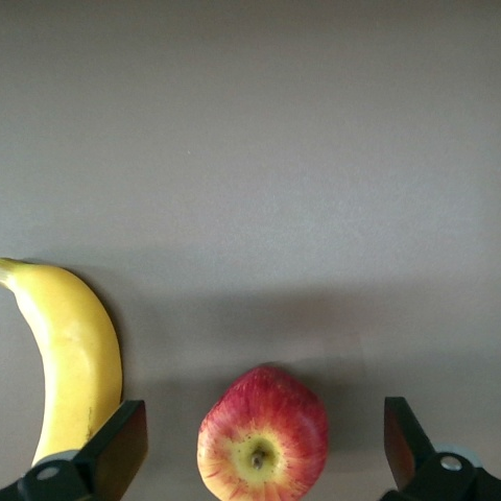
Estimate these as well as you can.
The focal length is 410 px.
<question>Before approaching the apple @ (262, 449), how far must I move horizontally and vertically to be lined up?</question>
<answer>left 0.5 cm / down 3.8 cm</answer>
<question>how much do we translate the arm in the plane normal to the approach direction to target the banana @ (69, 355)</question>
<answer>left 11.6 cm / up 0.0 cm</answer>
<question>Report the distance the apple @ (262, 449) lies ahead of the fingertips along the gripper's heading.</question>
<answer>3.4 cm</answer>
